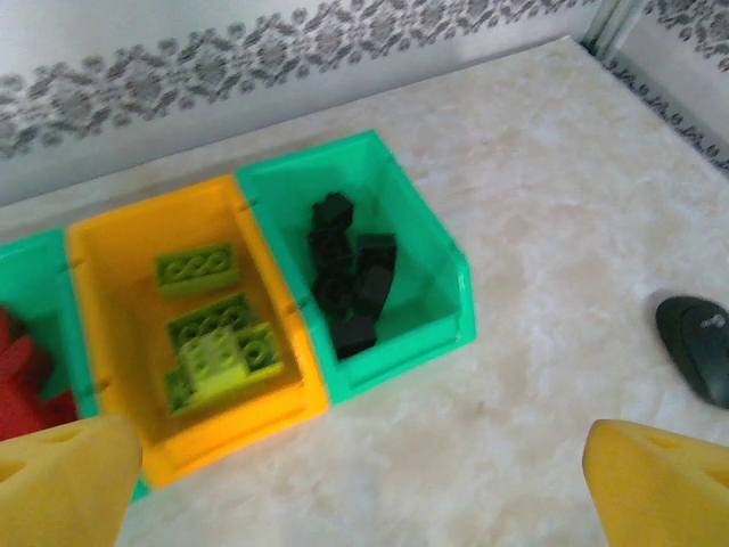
### how much further forward from the jaw tips to the orange bin seen at x=114, y=307
[A] 8cm
[B] 20cm
[C] 13cm
B

### hand lined up w/ the green bin seen at x=439, y=246 to within 3.1cm?
[A] No
[B] Yes
A

### Tell me the sideways offset of the orange bin seen at x=114, y=307 relative to the end effector.
[A] 17cm left
[B] 17cm right
A

### How far is it, along the gripper's heading, from the fingertips to the green bin seen at x=439, y=246?
[A] 23cm
[B] 36cm
A

